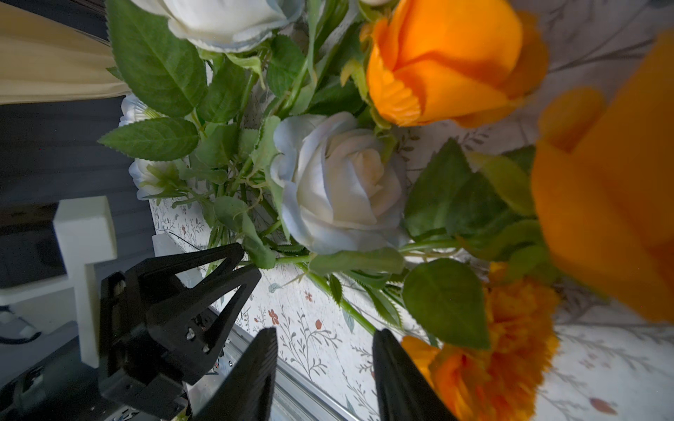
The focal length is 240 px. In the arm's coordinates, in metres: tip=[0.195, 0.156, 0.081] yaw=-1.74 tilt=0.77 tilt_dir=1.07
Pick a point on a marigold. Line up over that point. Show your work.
Marigold: at (511, 376)
Going straight down, the gripper lands at: (409, 270)
Offset right in the picture ≈ 0.056 m
Offset up in the picture ≈ -0.002 m
Picture right, in the arm's axes = (cos(yaw), sin(yaw)) = (cos(-1.74), sin(-1.74)) = (-0.168, -0.986)
Picture up, in the arm's axes = (-sin(yaw), cos(yaw)) = (0.986, -0.168)
Move = offset right · picture right + offset up · picture up = 0.056 · (-0.168, -0.986) + (-0.002) · (0.986, -0.168) = (-0.011, -0.055) m
New position = tip + move = (0.195, 0.156) + (-0.011, -0.055) = (0.184, 0.101) m
Length of the move = √((-0.011)² + (-0.055)²) = 0.056 m
Lined up to begin with (within 0.02 m)? 0.056 ≥ 0.02, so no
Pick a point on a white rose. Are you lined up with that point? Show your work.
White rose: at (342, 190)
Going straight down, the gripper lands at: (409, 270)
Offset right in the picture ≈ -0.010 m
Offset up in the picture ≈ 0.054 m
Picture right, in the arm's axes = (cos(yaw), sin(yaw)) = (cos(-1.74), sin(-1.74)) = (-0.168, -0.986)
Picture up, in the arm's axes = (-sin(yaw), cos(yaw)) = (0.986, -0.168)
Move = offset right · picture right + offset up · picture up = -0.010 · (-0.168, -0.986) + 0.054 · (0.986, -0.168) = (0.055, 0.001) m
New position = tip + move = (0.195, 0.156) + (0.055, 0.001) = (0.250, 0.157) m
Length of the move = √(0.055² + 0.001²) = 0.055 m
Lined up (within 0.02 m)? 0.055 ≥ 0.02, so no
